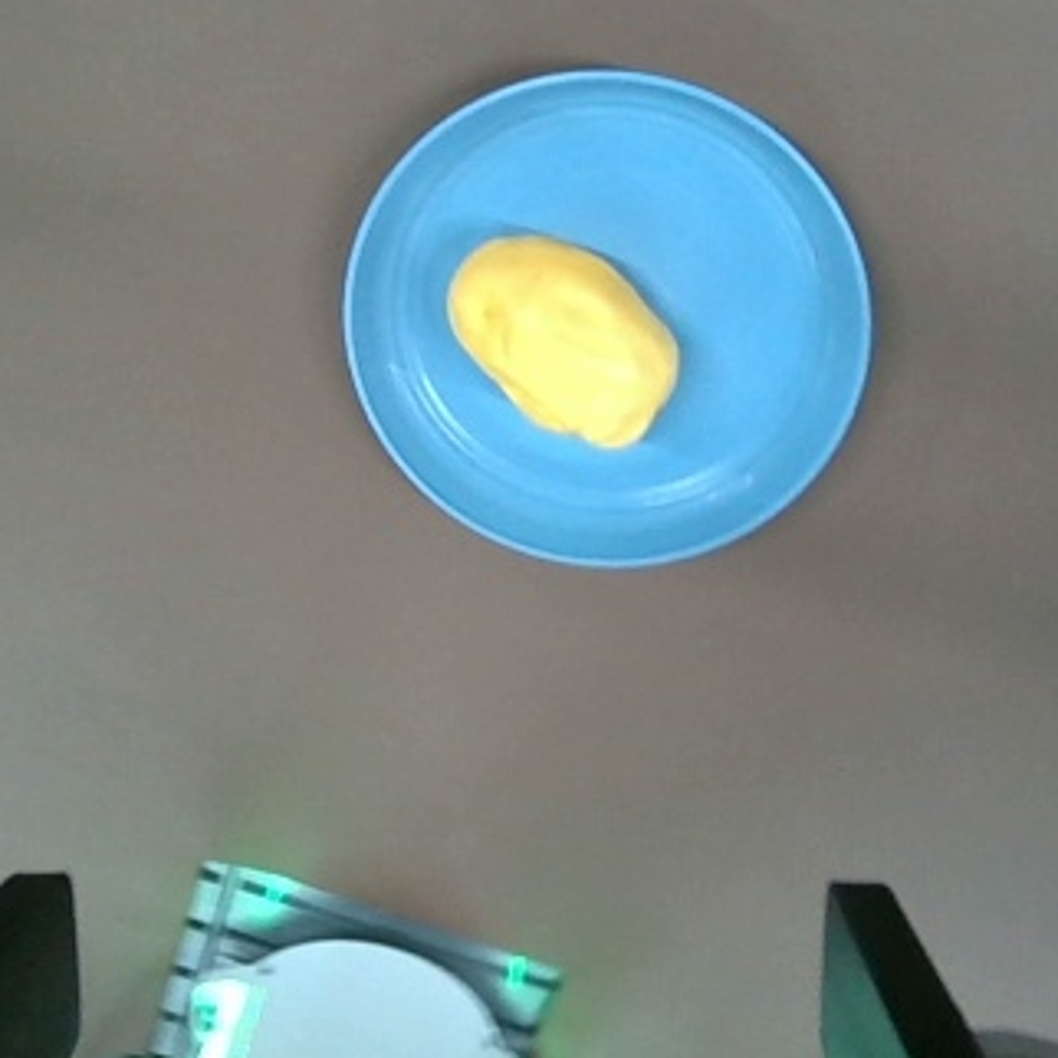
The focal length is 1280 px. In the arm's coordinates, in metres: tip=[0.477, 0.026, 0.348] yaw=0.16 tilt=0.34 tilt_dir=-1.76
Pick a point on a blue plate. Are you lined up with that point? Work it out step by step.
Blue plate: pixel (645, 169)
Where the gripper would land: (616, 222)
Error right in the picture ≈ 0.010 m
Error up in the picture ≈ 0.020 m
Picture right, in the arm's axes = (cos(yaw), sin(yaw)) = (cos(0.16), sin(0.16)) = (0.987, 0.159)
Picture up, in the arm's axes = (-sin(yaw), cos(yaw)) = (-0.159, 0.987)
Move = error right · picture right + error up · picture up = 0.010 · (0.987, 0.159) + 0.020 · (-0.159, 0.987) = (0.007, 0.021) m
Target = tip + move = (0.477, 0.026) + (0.007, 0.021) = (0.484, 0.047) m
Distance to move = √(0.007² + 0.021²) = 0.022 m
Lined up (within 0.02 m)? 0.022 ≥ 0.02, so no
